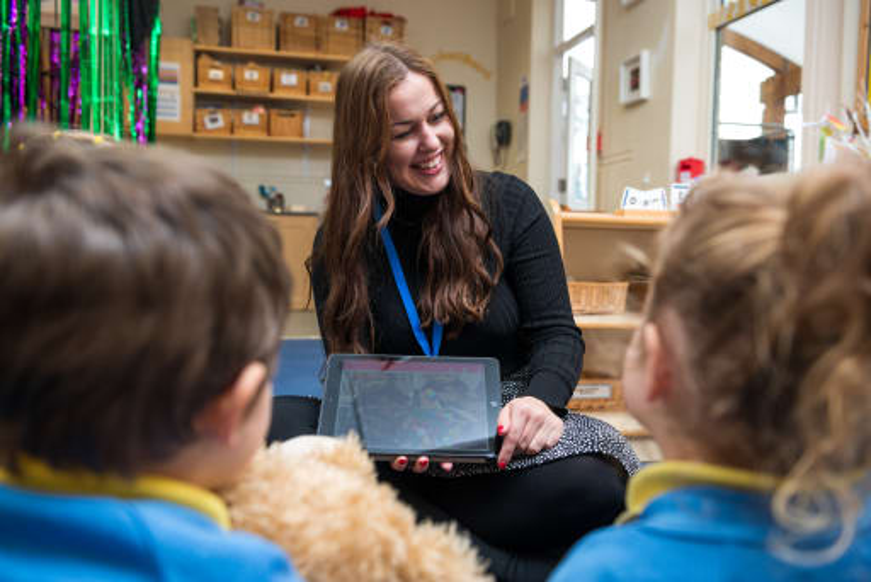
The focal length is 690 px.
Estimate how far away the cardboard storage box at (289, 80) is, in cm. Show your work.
Edge pixels: (272, 82), (307, 82)
Physical size: about 27.7 cm
Size in pixels = 307 - 272 = 35 px
Depth = focal length * physical size / size in pixels = 690 * 27.7 / 35 = 546.1 cm
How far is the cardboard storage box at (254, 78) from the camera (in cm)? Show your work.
Edge pixels: (234, 78), (271, 78)
Physical size: about 28.8 cm
Size in pixels = 271 - 234 = 37 px
Depth = focal length * physical size / size in pixels = 690 * 28.8 / 37 = 537.1 cm
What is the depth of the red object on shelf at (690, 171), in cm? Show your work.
Edge pixels: (675, 169), (705, 169)
Physical size: about 14.0 cm
Size in pixels = 705 - 675 = 30 px
Depth = focal length * physical size / size in pixels = 690 * 14.0 / 30 = 322.0 cm
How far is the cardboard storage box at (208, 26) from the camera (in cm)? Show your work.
Edge pixels: (207, 5), (207, 45)
Physical size: about 31.1 cm
Size in pixels = 45 - 5 = 40 px
Depth = focal length * physical size / size in pixels = 690 * 31.1 / 40 = 536.5 cm
